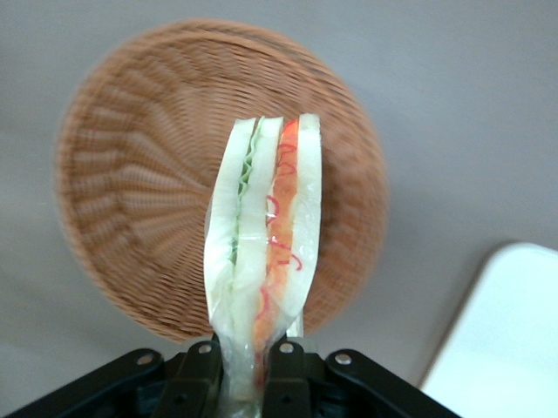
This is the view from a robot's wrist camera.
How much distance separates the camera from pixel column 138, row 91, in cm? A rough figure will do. 30 centimetres
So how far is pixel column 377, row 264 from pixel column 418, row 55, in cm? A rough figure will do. 20 centimetres
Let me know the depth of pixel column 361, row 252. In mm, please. 287 millimetres
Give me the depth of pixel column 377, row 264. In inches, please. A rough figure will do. 14 inches
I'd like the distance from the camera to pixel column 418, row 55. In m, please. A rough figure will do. 0.29 metres
